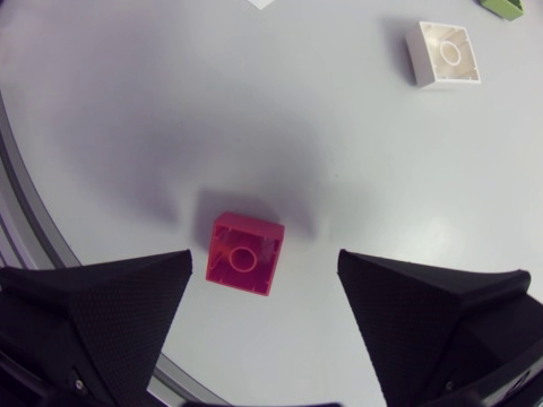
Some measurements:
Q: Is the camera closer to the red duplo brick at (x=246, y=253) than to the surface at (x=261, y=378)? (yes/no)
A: yes
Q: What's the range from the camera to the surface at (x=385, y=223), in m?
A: 0.128 meters
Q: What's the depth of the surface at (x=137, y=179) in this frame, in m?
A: 0.136 meters
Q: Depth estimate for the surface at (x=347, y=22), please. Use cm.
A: 10.7 centimeters
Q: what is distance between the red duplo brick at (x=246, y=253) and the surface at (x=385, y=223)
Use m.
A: 0.074 meters
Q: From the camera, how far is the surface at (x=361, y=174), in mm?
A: 124 millimeters
